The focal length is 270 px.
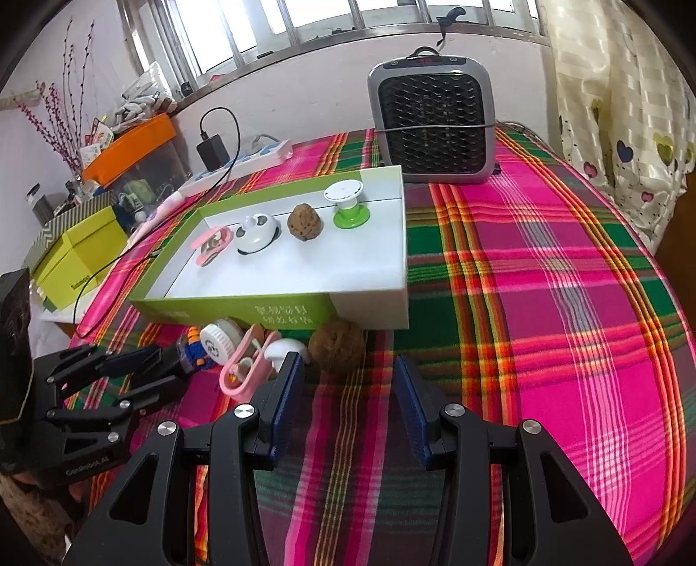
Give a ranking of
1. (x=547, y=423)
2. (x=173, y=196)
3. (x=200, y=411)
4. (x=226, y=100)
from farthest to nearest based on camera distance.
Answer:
(x=226, y=100)
(x=173, y=196)
(x=200, y=411)
(x=547, y=423)

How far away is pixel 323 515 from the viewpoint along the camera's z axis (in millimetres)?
91

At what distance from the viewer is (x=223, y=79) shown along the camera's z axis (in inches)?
16.70

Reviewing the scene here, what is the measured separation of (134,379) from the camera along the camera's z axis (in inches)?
5.85

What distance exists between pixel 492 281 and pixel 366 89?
1.638 ft

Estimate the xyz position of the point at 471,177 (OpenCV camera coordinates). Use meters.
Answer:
(0.119, -0.109, 0.218)

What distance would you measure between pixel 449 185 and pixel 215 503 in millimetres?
282

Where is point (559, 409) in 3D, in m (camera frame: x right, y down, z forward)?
(0.106, 0.058, 0.092)

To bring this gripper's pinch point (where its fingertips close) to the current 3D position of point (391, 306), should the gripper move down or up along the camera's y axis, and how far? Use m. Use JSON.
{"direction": "up", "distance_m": 0.029}

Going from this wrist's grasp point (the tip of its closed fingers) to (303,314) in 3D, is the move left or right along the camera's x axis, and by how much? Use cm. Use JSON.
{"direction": "left", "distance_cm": 2.5}

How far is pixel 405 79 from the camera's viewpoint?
172mm

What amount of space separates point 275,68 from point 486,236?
55.3 centimetres

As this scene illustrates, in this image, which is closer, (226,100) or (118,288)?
(118,288)

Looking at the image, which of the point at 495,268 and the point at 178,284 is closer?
the point at 495,268

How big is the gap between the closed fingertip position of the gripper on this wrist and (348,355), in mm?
6

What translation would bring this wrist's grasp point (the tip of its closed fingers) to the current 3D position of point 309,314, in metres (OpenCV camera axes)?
(-0.022, -0.024, 0.020)

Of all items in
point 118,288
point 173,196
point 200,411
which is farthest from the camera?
point 173,196

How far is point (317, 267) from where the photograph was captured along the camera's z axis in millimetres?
201

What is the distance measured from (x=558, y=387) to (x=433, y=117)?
22.4cm

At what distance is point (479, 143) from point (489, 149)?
0.013 m

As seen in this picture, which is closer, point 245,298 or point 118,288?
point 245,298

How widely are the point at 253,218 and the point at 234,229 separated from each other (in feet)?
0.192

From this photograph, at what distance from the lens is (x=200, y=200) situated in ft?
1.362

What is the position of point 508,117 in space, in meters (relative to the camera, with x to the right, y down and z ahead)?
(0.350, -0.377, 0.408)

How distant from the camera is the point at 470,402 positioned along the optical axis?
0.111 meters

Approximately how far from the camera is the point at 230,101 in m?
0.465

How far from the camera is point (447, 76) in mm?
156
